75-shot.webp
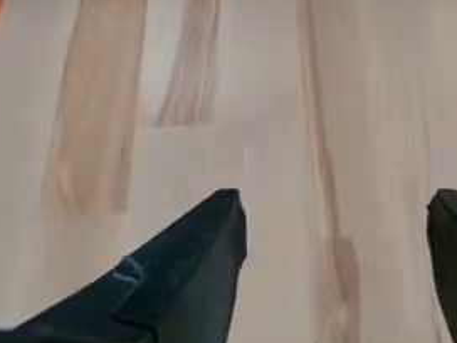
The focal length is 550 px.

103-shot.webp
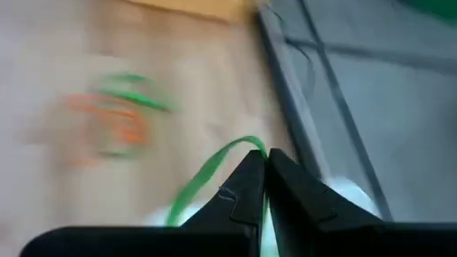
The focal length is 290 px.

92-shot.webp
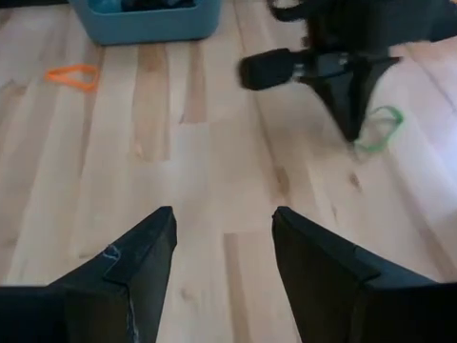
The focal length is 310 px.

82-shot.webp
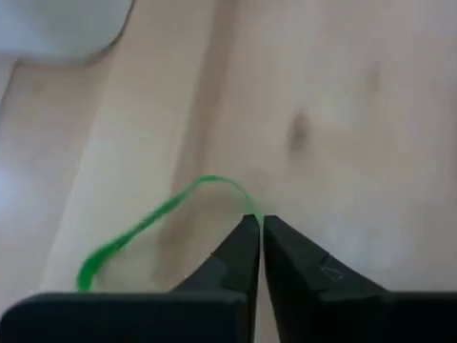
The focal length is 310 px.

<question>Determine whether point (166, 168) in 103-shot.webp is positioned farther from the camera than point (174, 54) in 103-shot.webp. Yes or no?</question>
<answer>no</answer>
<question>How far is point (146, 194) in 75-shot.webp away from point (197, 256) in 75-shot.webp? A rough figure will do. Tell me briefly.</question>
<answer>About 21 cm.</answer>
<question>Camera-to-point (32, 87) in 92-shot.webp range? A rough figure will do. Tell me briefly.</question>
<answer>Estimated at 36 cm.</answer>
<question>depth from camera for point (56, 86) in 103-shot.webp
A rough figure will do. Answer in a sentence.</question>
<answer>It's roughly 28 cm from the lens.</answer>
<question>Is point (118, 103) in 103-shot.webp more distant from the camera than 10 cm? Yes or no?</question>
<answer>yes</answer>
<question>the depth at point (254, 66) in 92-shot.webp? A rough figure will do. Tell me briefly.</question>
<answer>Looks like 25 cm.</answer>
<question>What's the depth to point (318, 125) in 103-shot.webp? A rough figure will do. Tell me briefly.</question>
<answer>Close to 157 cm.</answer>
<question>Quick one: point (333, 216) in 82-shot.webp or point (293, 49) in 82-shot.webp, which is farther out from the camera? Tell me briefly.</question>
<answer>Farther: point (293, 49) in 82-shot.webp</answer>
